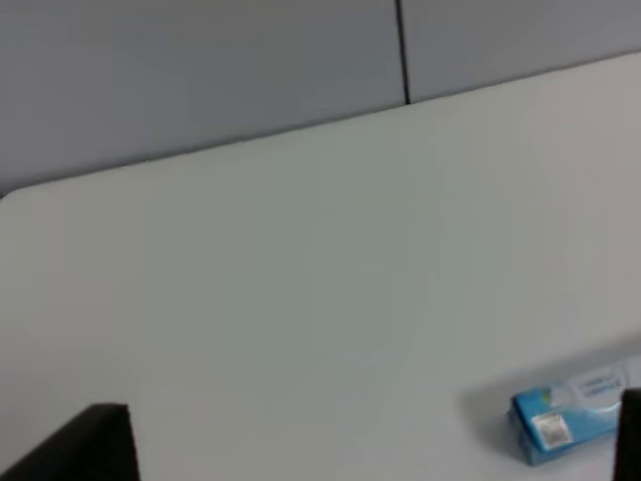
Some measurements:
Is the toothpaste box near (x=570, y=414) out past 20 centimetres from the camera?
Yes.
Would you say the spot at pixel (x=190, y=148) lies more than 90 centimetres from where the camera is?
No.
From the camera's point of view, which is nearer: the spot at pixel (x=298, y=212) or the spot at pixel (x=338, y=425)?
The spot at pixel (x=338, y=425).
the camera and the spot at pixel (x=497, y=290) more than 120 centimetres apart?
No.
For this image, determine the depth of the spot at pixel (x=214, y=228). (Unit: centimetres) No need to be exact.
62 centimetres.
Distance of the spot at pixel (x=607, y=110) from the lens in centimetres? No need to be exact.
62 centimetres.
